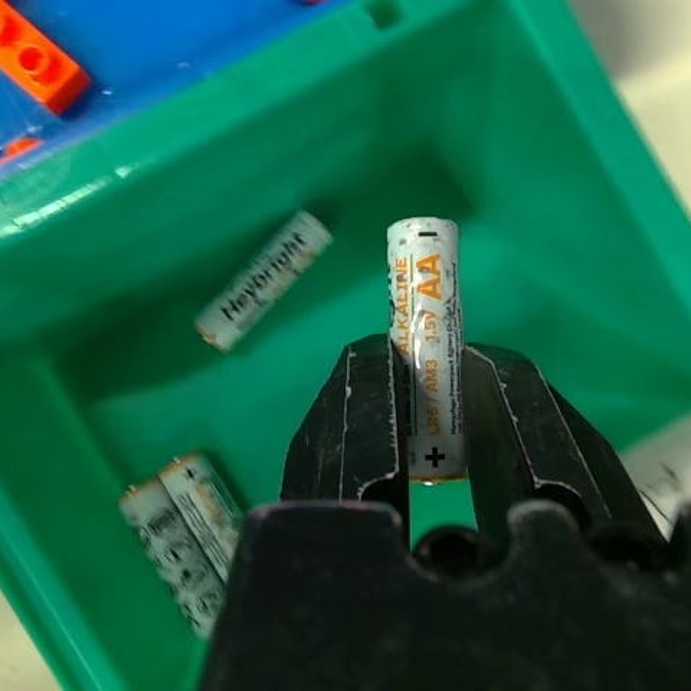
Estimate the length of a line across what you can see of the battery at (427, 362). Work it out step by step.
Physical span ≈ 4.8 cm
Edge pixels: (422, 217), (432, 481)
Span in the image = sqrt((432 - 422)^2 + (481 - 217)^2) = 264 px
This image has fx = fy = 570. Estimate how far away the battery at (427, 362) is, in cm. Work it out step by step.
Depth = focal length * physical span / span in the image = 570 * 4.8 / 264 = 10.4 cm
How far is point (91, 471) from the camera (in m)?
0.158
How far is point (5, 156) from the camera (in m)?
0.162
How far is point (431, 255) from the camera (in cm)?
10.4
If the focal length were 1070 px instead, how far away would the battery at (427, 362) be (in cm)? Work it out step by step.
Depth = focal length * physical span / span in the image = 1070 * 4.8 / 264 = 19.5 cm
